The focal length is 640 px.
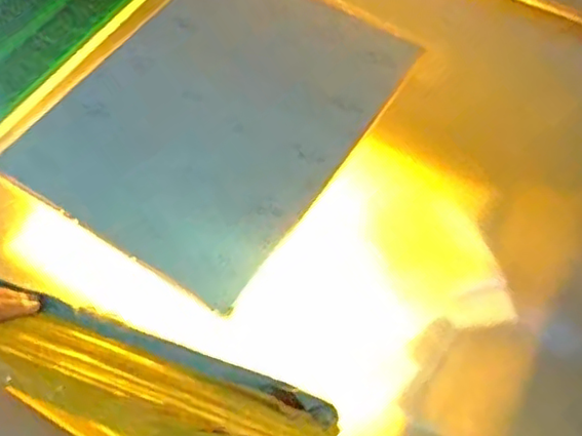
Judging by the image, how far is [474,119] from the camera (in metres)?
1.031

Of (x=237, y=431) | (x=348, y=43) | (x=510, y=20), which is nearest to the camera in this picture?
(x=237, y=431)

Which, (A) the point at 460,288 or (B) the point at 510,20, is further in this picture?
(B) the point at 510,20

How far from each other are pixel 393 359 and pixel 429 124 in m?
0.414

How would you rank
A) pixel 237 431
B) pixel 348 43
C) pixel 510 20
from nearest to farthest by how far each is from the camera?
pixel 237 431, pixel 348 43, pixel 510 20

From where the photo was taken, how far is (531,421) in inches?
35.33

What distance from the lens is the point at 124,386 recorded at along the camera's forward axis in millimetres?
514

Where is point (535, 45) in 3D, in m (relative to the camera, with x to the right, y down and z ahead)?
(0.368, -0.260, 0.971)

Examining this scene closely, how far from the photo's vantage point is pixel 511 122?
100.8cm

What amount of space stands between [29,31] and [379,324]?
23.91 inches

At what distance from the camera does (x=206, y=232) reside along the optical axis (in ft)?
2.485

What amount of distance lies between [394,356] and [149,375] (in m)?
0.411

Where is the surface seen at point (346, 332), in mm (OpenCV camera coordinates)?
(75, 156, 868)

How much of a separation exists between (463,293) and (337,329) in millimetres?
178

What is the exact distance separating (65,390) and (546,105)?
808 millimetres

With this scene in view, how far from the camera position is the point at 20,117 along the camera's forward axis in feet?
2.455

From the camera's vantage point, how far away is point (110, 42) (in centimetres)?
81.1

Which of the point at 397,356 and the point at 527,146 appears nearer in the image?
the point at 397,356

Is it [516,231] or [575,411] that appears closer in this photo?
[575,411]

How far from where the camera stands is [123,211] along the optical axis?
0.751 metres

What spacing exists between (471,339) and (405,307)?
9.5cm

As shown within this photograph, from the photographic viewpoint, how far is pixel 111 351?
57.0 centimetres

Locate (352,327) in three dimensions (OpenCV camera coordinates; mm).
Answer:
(83, 149, 869)
